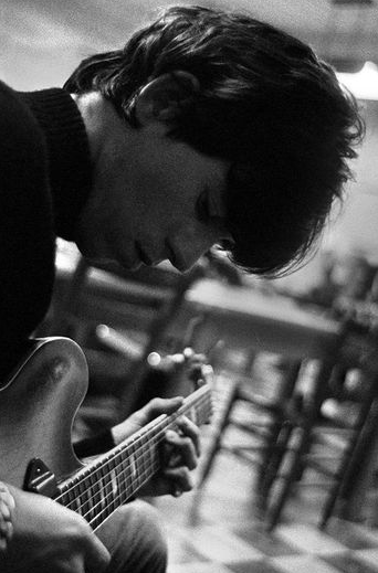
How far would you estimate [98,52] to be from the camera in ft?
3.73

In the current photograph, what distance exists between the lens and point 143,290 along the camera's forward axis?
8.93 ft

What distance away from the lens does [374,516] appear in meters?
3.03

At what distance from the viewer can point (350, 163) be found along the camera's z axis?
3.38 feet

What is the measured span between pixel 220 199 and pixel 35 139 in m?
0.30

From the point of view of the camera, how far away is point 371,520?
3.04 meters

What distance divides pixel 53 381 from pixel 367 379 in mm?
2766

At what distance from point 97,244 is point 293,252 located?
305mm

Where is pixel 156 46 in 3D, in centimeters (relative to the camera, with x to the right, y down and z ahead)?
(-4, -33, 98)

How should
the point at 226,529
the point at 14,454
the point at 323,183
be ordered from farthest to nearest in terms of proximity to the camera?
the point at 226,529
the point at 323,183
the point at 14,454

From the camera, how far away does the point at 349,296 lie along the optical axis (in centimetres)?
679

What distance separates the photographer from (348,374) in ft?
17.6

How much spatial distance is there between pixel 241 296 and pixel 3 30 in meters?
4.14

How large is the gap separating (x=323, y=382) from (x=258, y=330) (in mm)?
416

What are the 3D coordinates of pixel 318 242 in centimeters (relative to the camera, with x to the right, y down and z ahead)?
(21, -7, 117)

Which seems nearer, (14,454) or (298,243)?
(14,454)

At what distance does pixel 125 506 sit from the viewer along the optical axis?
3.93 ft

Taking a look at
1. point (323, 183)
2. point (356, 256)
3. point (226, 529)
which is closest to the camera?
point (323, 183)

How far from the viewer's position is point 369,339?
3.28m

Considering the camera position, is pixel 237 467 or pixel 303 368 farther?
pixel 303 368

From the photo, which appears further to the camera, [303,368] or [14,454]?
[303,368]

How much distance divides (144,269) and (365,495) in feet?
5.35

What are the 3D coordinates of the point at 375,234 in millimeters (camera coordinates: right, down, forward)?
(2236, -624, 8555)
